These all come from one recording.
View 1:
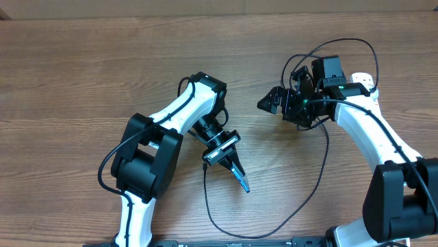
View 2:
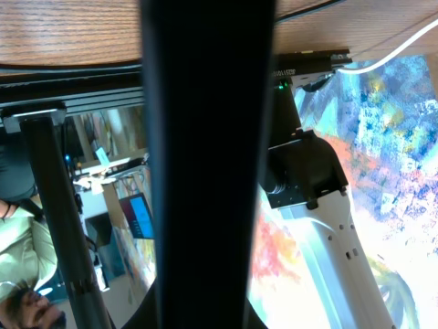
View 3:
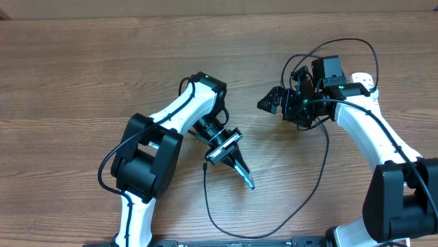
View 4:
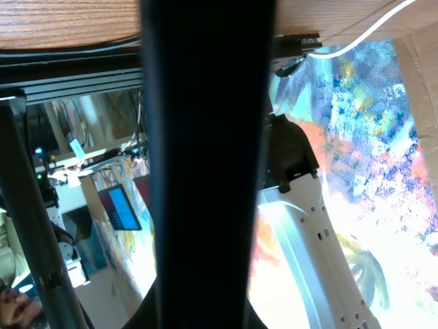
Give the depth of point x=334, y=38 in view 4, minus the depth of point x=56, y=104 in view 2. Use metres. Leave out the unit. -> 0.239
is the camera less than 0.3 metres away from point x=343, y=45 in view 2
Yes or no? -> no
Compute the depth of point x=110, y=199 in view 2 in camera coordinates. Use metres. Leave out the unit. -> 3.513
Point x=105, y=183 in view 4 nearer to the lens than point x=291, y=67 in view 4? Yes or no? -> no
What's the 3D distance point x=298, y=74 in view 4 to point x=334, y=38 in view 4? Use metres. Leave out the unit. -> 0.532
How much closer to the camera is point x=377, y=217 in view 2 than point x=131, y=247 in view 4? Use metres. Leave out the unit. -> 1.863
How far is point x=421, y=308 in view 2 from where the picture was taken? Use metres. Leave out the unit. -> 0.877
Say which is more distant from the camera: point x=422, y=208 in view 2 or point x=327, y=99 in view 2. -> point x=327, y=99 in view 2
